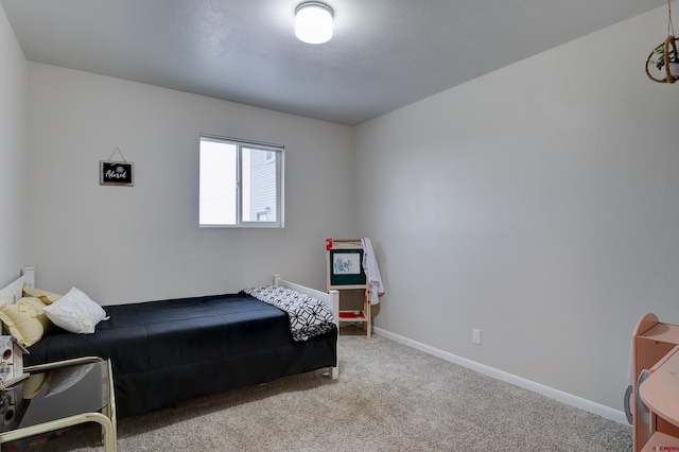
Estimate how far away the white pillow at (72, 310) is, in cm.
220.9
